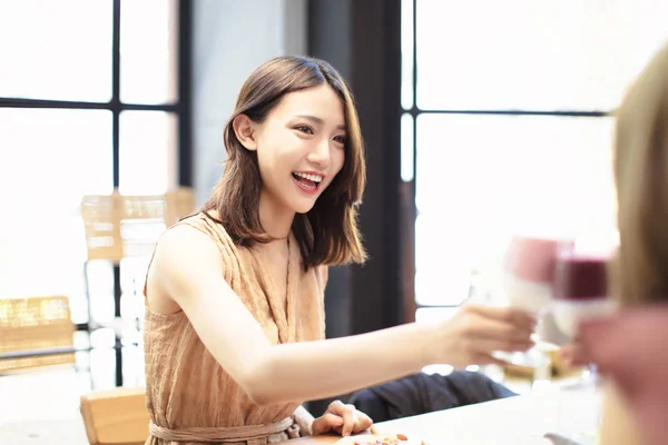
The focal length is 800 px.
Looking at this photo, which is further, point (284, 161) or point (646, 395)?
point (284, 161)

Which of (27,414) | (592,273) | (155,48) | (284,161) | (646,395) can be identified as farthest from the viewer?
(155,48)

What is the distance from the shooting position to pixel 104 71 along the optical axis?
5.00m

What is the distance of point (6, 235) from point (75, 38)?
1.27 metres

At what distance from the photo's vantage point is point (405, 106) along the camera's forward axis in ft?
13.5

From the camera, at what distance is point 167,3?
5180 mm

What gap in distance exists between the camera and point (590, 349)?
574mm

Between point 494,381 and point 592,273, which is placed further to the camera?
point 494,381

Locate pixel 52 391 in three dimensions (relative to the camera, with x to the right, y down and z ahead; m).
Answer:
(-1.63, 0.98, 4.66)

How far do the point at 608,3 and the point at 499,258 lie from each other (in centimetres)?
375

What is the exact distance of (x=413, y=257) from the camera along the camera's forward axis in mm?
4086

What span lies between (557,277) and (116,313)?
443 cm

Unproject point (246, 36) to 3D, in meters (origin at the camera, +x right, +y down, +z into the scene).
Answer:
(-0.48, -1.02, 4.41)

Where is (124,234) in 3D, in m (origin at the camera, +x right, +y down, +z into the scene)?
(-1.18, 0.07, 4.53)

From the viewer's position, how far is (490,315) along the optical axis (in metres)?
1.06

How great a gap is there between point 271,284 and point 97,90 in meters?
3.60

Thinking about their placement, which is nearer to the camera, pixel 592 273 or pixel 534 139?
pixel 592 273

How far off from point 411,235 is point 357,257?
2.03m

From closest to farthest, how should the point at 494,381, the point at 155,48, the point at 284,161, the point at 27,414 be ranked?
the point at 284,161 < the point at 494,381 < the point at 27,414 < the point at 155,48

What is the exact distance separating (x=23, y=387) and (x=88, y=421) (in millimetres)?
3351

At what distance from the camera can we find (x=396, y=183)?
159 inches

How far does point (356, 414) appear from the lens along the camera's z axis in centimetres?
171

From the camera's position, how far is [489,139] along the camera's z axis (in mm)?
4352
